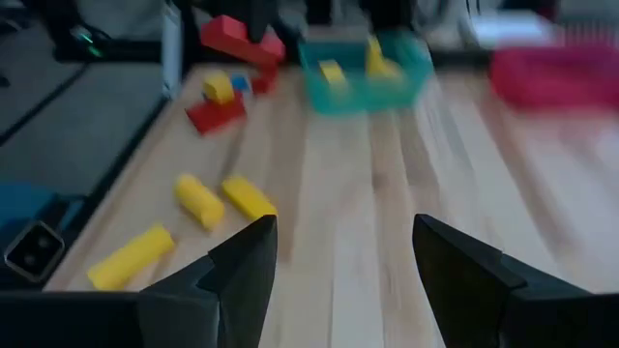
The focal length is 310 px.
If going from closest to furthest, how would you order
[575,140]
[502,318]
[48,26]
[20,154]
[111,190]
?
[502,318], [111,190], [575,140], [48,26], [20,154]

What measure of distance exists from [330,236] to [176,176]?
21.0 centimetres

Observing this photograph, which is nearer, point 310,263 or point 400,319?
point 400,319

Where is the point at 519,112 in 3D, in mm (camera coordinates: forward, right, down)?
(493, 325, -101)

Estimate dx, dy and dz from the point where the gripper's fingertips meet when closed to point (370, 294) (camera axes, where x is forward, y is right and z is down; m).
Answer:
(0.182, 0.042, 0.091)

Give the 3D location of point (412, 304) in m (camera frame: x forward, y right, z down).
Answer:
(0.284, 0.089, 0.116)

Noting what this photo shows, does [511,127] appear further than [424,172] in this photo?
Yes

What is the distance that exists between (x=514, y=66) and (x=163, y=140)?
0.534 meters

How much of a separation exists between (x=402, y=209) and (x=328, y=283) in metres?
0.125

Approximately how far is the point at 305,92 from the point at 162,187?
0.273m

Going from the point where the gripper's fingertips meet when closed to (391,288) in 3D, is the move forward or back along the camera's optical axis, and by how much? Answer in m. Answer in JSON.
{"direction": "forward", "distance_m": 0.185}

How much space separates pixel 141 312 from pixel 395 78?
0.470 m

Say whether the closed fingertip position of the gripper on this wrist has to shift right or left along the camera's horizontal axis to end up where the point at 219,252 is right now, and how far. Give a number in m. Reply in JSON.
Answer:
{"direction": "left", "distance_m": 0.034}

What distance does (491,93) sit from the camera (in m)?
0.533

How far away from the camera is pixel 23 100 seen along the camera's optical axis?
182.2cm

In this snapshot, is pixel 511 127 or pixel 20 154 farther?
pixel 20 154

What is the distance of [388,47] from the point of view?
0.554 m

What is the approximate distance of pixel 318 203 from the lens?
1.200 feet

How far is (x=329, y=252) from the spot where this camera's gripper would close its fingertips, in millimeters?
220

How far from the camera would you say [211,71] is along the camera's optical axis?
1.916 feet

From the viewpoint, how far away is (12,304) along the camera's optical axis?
35 millimetres

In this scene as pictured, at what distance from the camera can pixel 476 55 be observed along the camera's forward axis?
1.930ft

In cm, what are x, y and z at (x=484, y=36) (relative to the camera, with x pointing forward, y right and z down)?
(62.4, 34.0, -28.0)

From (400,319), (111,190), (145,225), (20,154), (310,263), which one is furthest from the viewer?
(20,154)

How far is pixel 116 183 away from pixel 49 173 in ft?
4.534

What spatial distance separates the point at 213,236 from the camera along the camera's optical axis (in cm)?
33.5

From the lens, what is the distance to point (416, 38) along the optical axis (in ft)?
1.874
